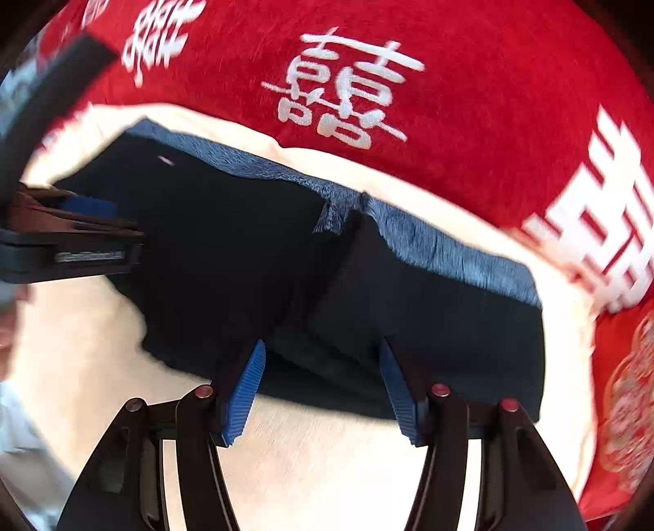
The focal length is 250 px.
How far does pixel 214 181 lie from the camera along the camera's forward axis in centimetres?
21.9

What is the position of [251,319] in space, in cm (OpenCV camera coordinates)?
(-4.7, 3.0, 16.3)

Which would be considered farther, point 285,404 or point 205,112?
point 205,112

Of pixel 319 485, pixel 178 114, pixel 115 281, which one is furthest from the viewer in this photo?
pixel 178 114

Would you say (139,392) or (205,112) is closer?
(139,392)

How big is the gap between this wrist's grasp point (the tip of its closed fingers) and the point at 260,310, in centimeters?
5.7

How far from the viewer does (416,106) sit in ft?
0.667

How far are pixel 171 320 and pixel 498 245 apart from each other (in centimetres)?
35.1

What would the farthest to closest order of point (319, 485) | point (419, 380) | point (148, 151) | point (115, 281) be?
point (148, 151), point (115, 281), point (319, 485), point (419, 380)

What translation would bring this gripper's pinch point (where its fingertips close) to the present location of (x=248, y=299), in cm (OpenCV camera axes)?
(-5.1, -2.0, 4.0)

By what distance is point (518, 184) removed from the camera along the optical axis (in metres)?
0.208

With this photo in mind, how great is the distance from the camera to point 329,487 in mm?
127

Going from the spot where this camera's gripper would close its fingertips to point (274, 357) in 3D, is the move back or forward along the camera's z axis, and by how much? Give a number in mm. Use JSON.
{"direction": "forward", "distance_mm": 25}

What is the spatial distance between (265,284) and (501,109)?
28.8 cm

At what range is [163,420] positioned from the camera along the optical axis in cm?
6.1

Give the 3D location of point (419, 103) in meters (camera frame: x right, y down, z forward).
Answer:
(0.103, -0.180, 0.200)

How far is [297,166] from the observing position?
0.273 m

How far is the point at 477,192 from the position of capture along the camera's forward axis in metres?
0.243

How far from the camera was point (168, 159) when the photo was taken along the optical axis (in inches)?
8.97

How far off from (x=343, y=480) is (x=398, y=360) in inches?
4.52

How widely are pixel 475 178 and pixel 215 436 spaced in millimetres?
316

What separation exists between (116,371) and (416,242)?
0.927 feet

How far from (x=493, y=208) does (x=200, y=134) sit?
40.3 cm

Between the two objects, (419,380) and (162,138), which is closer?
(419,380)

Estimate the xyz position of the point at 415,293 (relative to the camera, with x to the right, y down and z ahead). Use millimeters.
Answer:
(75, 15, 187)

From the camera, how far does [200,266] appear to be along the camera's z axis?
6.92 inches

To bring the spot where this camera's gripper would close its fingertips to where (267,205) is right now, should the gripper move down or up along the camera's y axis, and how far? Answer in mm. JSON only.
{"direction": "up", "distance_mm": 98}
